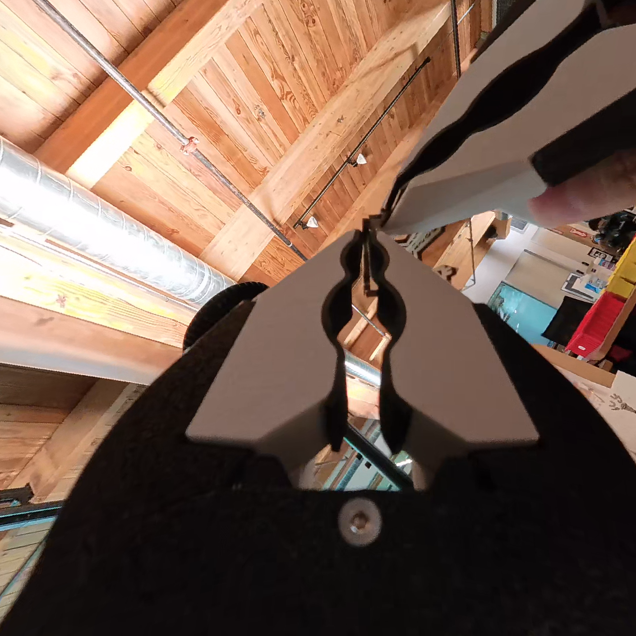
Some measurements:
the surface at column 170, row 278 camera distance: 203 centimeters
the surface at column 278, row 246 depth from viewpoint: 369 centimeters
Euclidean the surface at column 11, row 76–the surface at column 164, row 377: 249 centimeters
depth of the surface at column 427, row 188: 12 centimeters
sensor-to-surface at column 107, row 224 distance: 167 centimeters
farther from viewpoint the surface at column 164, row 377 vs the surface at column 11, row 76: the surface at column 11, row 76
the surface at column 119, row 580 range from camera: 5 centimeters
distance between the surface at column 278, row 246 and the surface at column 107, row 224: 212 centimeters
